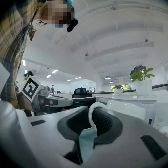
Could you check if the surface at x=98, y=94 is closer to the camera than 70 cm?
No.
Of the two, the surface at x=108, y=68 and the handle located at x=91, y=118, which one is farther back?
The surface at x=108, y=68.
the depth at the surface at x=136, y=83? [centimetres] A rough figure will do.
16 cm.
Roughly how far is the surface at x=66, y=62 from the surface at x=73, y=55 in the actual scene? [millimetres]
719 mm.
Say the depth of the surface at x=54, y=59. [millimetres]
2206 mm.
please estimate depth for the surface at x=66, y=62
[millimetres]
2759 mm.
